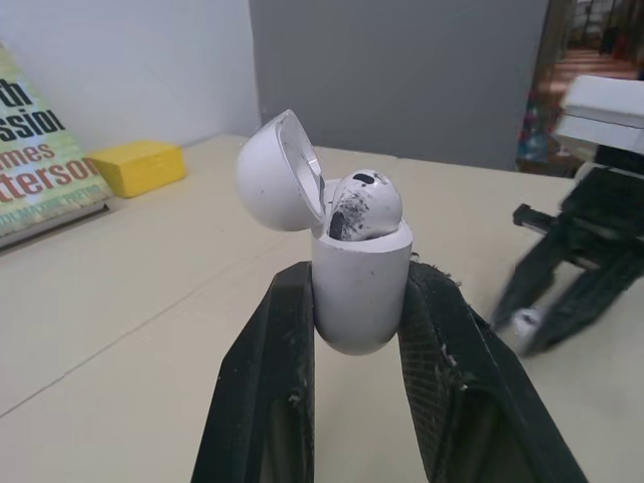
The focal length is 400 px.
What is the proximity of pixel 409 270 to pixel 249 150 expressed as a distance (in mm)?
40

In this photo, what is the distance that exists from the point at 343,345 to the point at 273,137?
4.5 cm

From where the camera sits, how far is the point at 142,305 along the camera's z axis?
1.032 feet

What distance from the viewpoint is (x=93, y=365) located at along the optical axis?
0.848 feet

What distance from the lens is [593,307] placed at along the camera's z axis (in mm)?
176

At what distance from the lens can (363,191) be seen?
0.238ft

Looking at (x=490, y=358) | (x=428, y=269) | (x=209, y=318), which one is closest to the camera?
(x=490, y=358)

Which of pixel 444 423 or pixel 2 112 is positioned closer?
pixel 444 423

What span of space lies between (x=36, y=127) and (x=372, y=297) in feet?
1.782

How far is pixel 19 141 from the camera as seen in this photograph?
44.5 cm

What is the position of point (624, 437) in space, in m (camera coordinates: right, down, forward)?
(0.146, 0.095, 0.191)

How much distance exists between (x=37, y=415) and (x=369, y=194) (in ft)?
0.844

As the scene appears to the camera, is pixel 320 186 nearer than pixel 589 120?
Yes

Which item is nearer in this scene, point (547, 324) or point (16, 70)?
point (547, 324)

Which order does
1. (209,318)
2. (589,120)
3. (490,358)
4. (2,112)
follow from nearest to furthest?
(490,358) < (589,120) < (209,318) < (2,112)

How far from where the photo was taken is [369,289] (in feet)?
0.246

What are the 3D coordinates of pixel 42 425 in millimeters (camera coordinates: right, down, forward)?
(-159, 103, 220)

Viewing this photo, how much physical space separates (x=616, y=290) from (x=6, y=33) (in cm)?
66.7

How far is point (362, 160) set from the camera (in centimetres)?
61.1

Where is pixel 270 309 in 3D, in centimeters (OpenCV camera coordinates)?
(-1.0, 1.2, 7.2)

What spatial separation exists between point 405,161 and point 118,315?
1.441 feet

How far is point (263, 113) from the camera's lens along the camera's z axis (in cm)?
86.1

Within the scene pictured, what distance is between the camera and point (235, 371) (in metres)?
0.063
